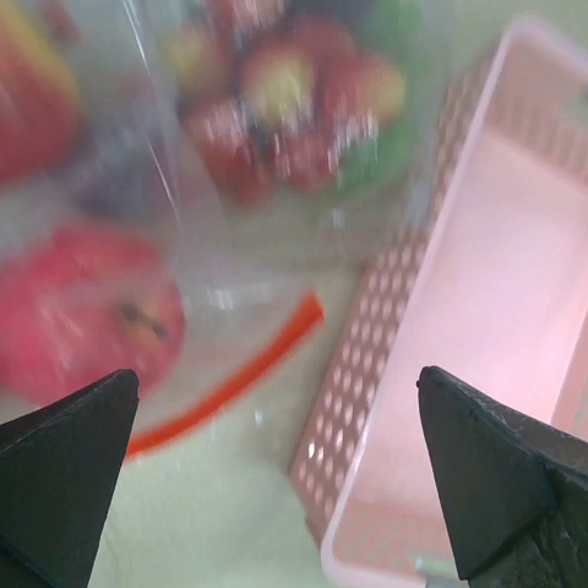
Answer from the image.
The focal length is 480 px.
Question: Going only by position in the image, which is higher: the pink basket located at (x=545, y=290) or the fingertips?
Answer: The pink basket located at (x=545, y=290).

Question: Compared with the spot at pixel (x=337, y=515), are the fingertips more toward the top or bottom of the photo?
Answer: Top.

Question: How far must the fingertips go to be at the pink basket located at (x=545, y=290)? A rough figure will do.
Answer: About 0.29m.

